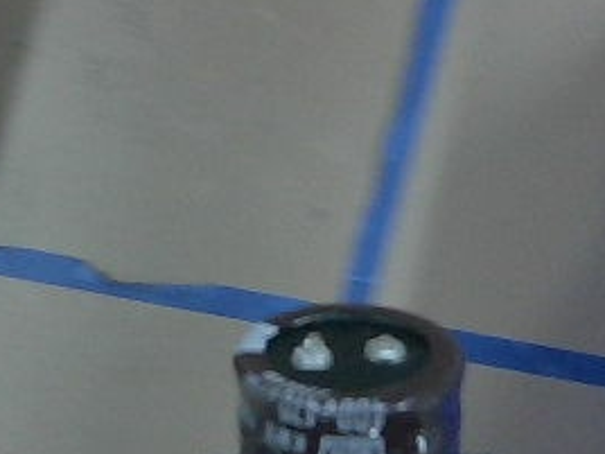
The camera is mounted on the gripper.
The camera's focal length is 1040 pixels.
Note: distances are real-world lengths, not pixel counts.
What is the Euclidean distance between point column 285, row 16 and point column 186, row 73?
3.3 cm
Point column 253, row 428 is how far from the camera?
13.9 cm
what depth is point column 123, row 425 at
33.3 cm
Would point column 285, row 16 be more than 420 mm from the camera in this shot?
no
